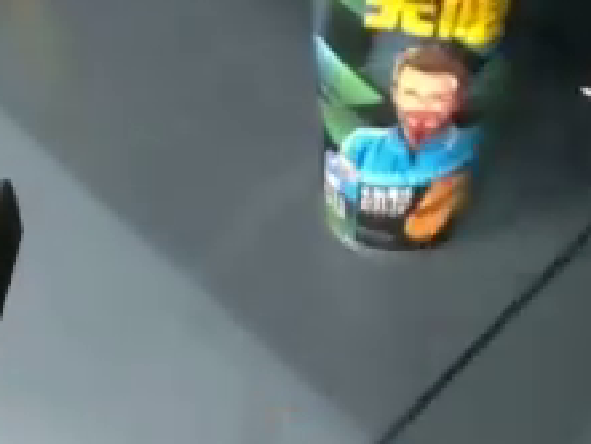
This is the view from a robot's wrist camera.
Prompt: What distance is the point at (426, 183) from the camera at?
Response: 34.6 centimeters

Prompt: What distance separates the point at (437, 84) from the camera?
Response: 30.4 centimeters

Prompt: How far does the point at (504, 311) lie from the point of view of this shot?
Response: 36.4 centimeters

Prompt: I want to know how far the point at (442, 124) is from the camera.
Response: 32.0 centimeters

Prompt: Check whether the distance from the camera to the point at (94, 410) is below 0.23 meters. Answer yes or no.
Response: No

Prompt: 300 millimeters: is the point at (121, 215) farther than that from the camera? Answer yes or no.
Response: Yes

